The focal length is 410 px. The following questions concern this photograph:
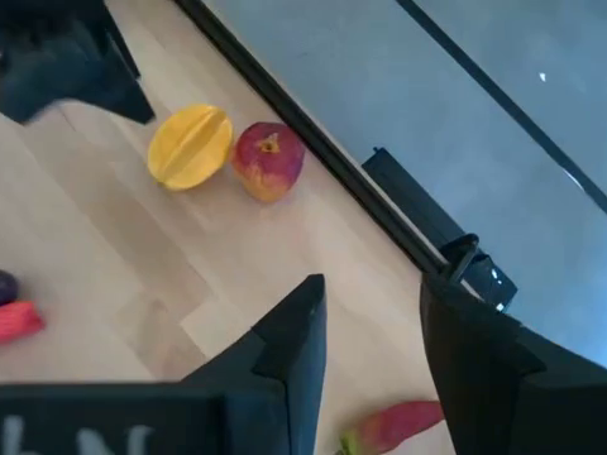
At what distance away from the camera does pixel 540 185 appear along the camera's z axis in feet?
5.282

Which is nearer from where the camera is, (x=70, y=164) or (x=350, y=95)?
(x=70, y=164)

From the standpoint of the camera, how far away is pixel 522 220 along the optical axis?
1.546 meters

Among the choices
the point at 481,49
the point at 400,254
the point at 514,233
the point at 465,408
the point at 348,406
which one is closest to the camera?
the point at 465,408

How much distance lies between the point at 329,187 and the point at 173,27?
0.283 meters

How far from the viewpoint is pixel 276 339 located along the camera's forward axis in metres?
0.069

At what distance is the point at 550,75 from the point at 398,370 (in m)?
1.907

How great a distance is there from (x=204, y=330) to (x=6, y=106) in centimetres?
27.7

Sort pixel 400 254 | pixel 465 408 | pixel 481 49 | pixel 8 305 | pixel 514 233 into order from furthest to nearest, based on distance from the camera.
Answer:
pixel 481 49
pixel 514 233
pixel 400 254
pixel 8 305
pixel 465 408

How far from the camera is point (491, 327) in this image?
0.072m

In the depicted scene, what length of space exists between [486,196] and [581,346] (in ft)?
2.156

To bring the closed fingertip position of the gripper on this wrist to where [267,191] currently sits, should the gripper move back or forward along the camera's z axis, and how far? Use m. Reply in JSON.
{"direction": "forward", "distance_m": 0.315}

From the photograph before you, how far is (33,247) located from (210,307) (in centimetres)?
18.3

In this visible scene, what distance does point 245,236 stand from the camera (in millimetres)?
459

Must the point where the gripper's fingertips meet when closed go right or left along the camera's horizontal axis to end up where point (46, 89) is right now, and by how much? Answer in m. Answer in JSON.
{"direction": "left", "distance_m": 0.147}

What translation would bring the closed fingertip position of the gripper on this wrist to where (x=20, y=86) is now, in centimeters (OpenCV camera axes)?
(-15.6, -8.8, 9.7)

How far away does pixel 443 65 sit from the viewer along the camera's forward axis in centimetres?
167.7

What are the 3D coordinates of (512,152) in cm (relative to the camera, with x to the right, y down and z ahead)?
(87.0, -31.3, 162.8)

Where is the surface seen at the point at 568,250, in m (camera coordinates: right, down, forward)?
(1.058, 0.093, 1.550)

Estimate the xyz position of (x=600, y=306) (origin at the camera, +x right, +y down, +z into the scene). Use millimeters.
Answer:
(1159, 309, 1507)

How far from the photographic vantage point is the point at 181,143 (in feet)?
1.370

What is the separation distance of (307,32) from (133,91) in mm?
1456

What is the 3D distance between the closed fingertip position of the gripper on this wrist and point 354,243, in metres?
0.378

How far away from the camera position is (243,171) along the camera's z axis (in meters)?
0.416

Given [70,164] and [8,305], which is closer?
[8,305]

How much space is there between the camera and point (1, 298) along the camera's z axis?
0.369m

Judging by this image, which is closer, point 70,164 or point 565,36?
point 70,164
